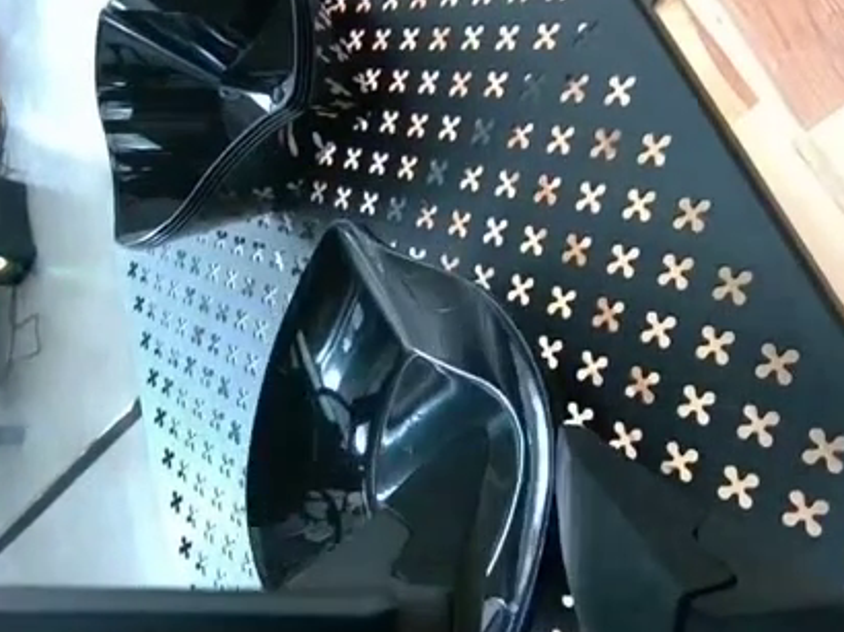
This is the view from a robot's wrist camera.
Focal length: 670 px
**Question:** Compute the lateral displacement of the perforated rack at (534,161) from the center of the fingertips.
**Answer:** 0.4 cm right

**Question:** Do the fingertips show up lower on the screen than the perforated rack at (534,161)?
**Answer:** yes

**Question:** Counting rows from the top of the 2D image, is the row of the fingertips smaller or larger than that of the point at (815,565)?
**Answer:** smaller

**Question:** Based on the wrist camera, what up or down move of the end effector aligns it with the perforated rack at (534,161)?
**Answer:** 4.3 cm up

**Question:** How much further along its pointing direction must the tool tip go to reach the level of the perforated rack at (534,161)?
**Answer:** roughly 5.9 cm

